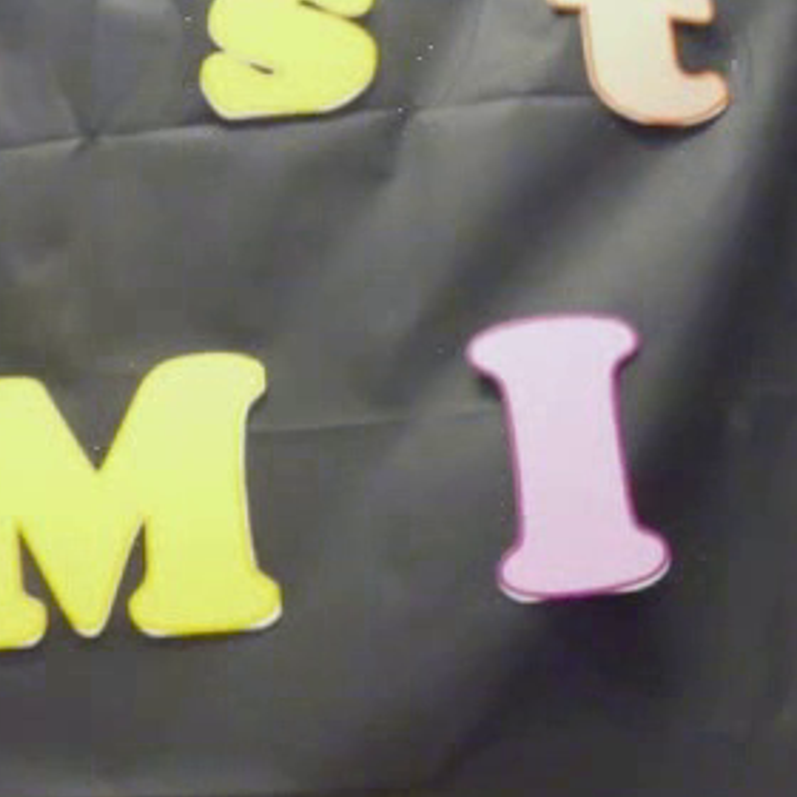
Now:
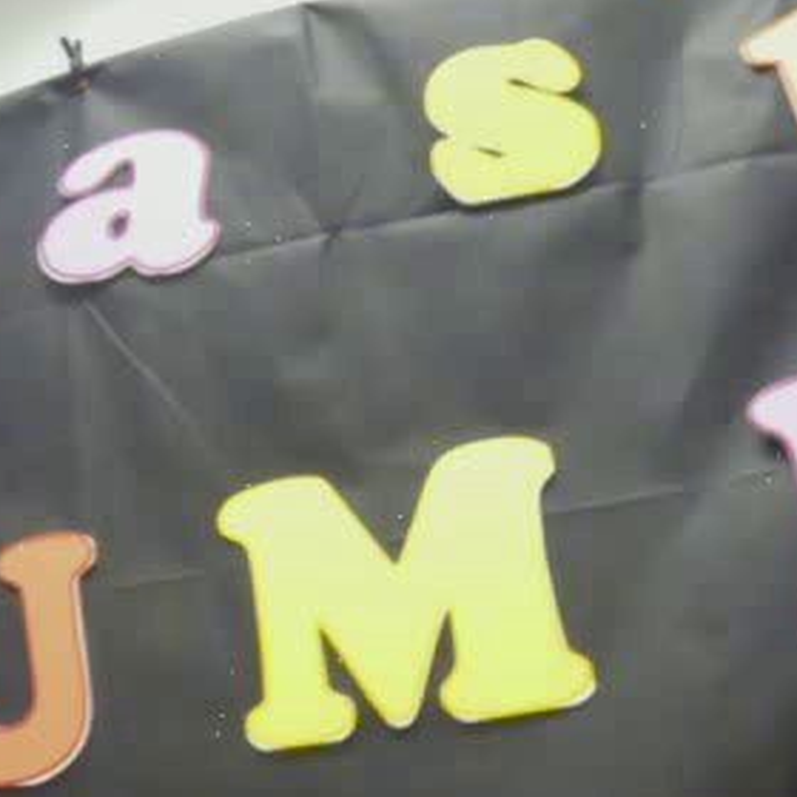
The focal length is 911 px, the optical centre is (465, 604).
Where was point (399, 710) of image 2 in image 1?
[88, 619]
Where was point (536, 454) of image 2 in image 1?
[249, 372]
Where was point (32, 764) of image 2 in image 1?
out of view
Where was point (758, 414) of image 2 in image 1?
[478, 352]
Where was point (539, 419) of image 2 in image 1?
[258, 338]
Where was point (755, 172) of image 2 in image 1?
[528, 112]
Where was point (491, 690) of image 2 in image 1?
[178, 606]
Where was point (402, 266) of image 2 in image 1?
[150, 175]
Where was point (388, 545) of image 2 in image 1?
[93, 452]
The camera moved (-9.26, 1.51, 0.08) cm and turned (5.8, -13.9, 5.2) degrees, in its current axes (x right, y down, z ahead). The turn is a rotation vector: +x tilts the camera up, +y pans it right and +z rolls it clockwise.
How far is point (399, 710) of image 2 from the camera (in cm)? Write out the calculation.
In image 1: (88, 619)
Lens distortion: too large to triangulate
Depth ≈ 91.6 cm
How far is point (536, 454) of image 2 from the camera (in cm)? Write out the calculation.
In image 1: (249, 372)
Lens distortion: too large to triangulate
Depth ≈ 93.2 cm
